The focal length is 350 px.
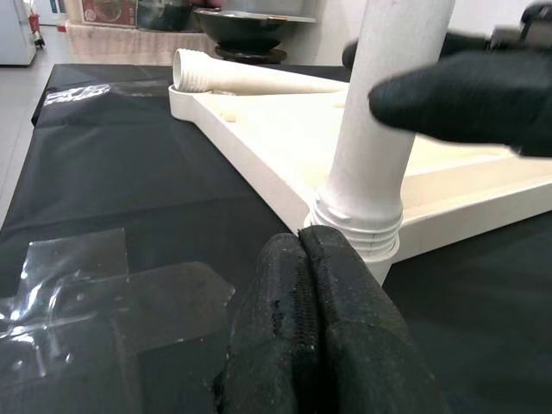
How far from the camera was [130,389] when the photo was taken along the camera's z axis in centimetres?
14.4

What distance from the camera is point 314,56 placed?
1.099 meters

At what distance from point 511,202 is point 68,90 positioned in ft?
1.710

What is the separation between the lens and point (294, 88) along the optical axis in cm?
45.6

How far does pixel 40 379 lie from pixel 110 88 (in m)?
0.420

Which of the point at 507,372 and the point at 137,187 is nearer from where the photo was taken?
the point at 507,372

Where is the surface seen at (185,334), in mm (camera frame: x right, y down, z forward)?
(-45, 62, 170)

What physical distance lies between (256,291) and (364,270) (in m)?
0.023

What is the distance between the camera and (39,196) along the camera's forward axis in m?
0.252

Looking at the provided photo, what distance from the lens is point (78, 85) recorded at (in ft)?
1.590

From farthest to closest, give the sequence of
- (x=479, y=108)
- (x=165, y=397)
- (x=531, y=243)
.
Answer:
(x=531, y=243) → (x=165, y=397) → (x=479, y=108)

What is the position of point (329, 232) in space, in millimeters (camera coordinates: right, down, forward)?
(12, 7, 88)

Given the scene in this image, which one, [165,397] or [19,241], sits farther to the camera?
[19,241]

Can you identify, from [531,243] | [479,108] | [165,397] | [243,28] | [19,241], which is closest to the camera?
[479,108]

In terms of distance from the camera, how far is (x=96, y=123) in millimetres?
374

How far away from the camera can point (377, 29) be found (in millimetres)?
132

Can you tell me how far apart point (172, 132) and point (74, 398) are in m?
0.290

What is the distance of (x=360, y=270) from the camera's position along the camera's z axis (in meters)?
0.072

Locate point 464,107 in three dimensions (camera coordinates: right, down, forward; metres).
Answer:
(0.053, -0.028, 0.100)

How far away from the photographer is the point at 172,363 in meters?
0.156

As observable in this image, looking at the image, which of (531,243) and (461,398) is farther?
(531,243)

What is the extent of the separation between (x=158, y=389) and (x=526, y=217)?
30.9 cm

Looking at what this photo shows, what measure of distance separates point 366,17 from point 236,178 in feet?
0.628
